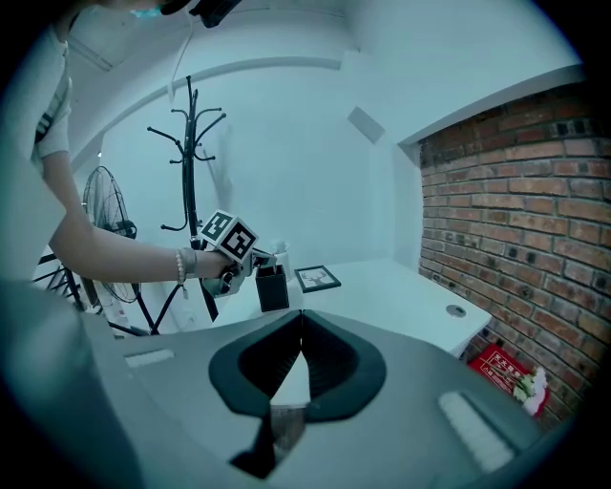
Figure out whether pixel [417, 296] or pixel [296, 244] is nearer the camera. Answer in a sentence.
Pixel [417, 296] is nearer the lens.
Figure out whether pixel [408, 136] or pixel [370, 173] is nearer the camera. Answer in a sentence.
Pixel [408, 136] is nearer the lens.
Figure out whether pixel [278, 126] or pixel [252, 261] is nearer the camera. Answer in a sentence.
Pixel [252, 261] is nearer the lens.
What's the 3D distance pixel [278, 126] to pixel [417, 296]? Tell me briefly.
Roughly 101.9 cm in a straight line.
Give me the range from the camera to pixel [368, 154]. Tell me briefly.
About 75.1 cm.
